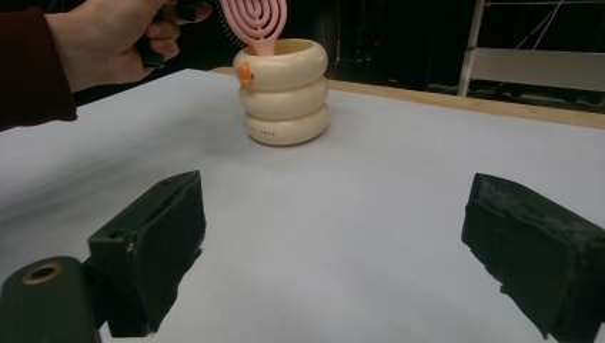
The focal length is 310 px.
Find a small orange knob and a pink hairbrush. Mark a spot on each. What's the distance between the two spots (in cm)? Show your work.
Small orange knob: pixel (244, 72), depth ≈ 30.5 cm
Pink hairbrush: pixel (254, 17), depth ≈ 30.3 cm
Gap across the image ≈ 5.4 cm
Depth gap = 30.5 - 30.3 = 0.2 cm
Total distance = sqrt(gap across the image^2 + depth gap^2) = sqrt(5.4^2 + 0.2^2) = 5.4 cm
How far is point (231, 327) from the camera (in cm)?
17.9
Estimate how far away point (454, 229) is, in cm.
22.7
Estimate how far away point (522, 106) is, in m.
0.431
